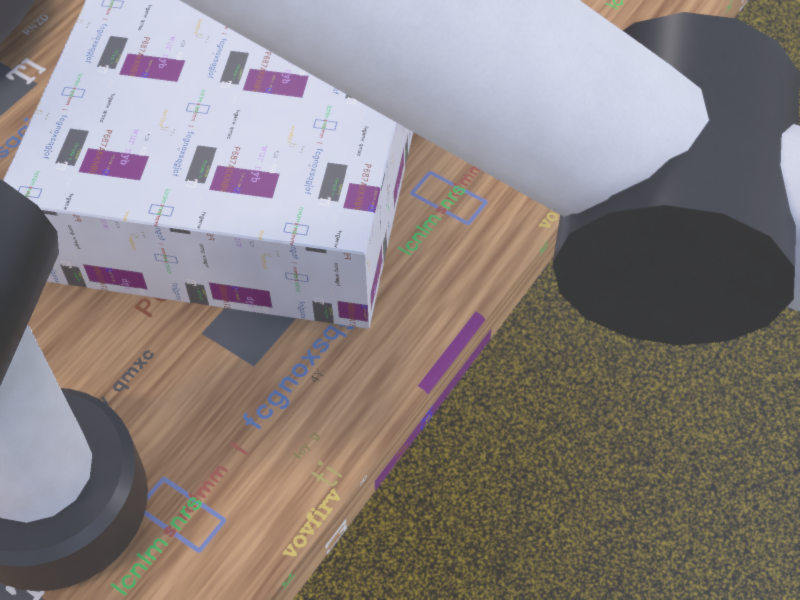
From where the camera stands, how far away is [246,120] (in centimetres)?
52.2

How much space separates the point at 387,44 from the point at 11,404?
0.210 m

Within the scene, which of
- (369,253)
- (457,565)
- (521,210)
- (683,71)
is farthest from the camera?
(457,565)

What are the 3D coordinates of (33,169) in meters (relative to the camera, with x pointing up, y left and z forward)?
(0.056, 0.156, 0.507)

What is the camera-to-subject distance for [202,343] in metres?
0.527

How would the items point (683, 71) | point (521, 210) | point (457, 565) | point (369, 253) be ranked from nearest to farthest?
point (683, 71), point (369, 253), point (521, 210), point (457, 565)

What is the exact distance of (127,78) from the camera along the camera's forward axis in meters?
0.536

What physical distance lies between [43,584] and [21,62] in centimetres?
29.4

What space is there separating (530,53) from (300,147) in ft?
0.909

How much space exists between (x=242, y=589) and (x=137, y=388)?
4.09 inches

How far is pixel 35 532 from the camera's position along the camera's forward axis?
0.442 meters

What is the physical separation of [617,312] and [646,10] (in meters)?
0.382

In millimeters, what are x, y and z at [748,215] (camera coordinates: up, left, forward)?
(19, -78, 265)

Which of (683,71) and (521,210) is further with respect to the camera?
(521,210)

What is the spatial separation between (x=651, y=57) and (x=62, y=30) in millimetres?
443

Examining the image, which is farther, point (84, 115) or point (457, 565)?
point (457, 565)

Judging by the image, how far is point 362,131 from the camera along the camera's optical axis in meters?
0.518

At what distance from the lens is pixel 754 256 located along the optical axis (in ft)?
0.893

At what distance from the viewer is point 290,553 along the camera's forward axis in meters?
0.473

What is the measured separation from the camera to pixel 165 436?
502 millimetres

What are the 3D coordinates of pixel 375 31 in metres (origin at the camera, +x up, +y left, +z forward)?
(0.052, 0.005, 0.231)

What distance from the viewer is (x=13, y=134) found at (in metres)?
0.595
